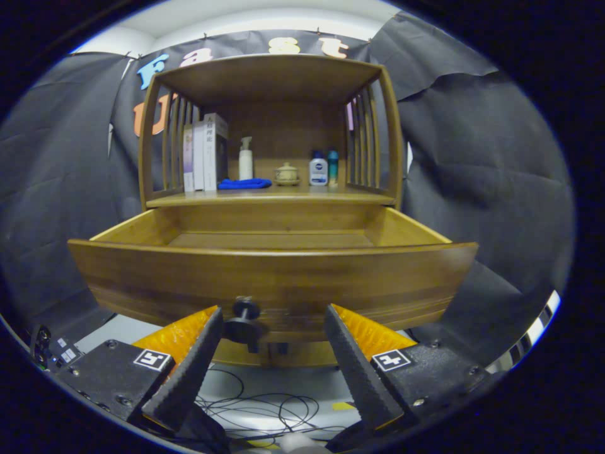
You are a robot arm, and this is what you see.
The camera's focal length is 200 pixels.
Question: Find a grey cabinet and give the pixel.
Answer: not in this picture

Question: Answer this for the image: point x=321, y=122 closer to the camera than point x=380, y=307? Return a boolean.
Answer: false

